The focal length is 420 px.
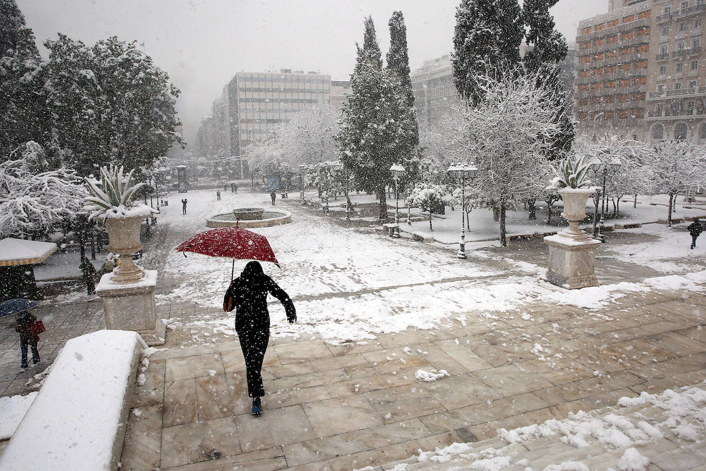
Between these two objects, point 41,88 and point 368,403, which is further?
point 41,88

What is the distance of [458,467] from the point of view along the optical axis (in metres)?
3.45

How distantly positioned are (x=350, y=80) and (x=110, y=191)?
21951 mm

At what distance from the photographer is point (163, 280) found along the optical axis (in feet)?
43.8

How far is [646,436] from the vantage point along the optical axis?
3816 millimetres

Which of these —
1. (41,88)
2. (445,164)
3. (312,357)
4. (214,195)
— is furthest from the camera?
(214,195)

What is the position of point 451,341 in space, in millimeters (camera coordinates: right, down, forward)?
(1488, 1596, 6285)

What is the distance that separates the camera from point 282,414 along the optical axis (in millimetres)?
4391

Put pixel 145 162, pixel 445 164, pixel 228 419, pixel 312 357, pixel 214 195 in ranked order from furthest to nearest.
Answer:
pixel 214 195
pixel 445 164
pixel 145 162
pixel 312 357
pixel 228 419

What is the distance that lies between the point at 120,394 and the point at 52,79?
18974 mm

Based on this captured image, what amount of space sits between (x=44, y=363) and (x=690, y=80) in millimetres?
61195

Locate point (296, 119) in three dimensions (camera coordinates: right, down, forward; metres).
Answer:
(-6.92, -14.18, 50.66)

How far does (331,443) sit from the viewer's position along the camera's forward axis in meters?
3.94

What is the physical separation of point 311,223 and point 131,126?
1086 cm

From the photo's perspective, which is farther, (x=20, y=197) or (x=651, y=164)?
(x=651, y=164)

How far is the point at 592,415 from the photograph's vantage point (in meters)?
4.29

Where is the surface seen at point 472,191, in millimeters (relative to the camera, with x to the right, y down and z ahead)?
(5617, -2066, 19547)

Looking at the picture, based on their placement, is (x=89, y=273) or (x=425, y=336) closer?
(x=425, y=336)

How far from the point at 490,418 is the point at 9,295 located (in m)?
13.8

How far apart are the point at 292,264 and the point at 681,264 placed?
13.1m

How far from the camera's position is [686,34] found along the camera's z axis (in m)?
46.4

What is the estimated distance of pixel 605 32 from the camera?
53.7 meters

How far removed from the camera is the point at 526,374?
17.1 feet
